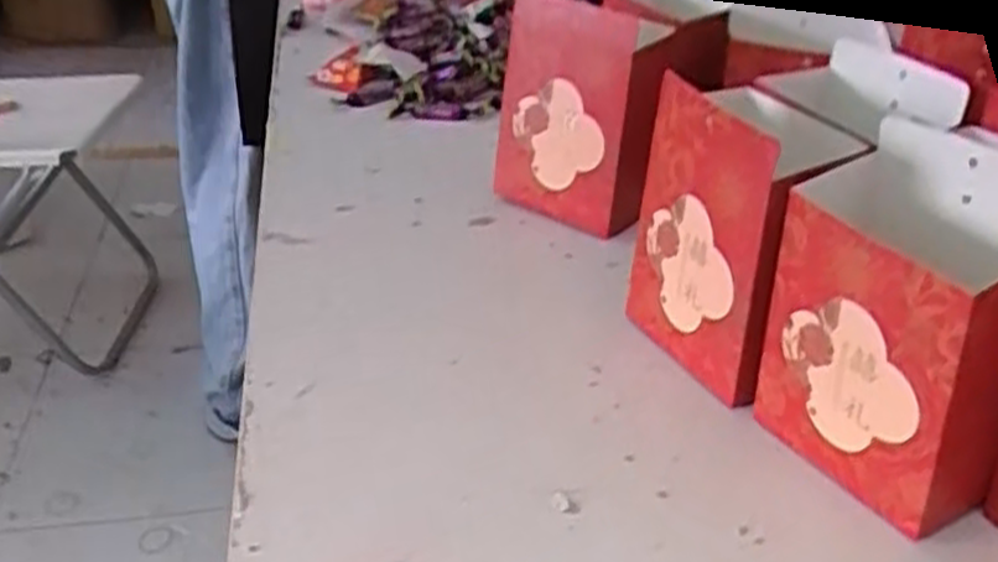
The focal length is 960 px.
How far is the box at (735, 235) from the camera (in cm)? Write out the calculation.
Endpoints: (776, 98), (658, 346)
Physical span ≈ 14.3 cm
Span in the image = √((776 − 658)² + (346 − 98)²) = 275 px
Distance from the camera = focal length × physical span / span in the image = 960 × 14.3 / 275 = 49.9 cm
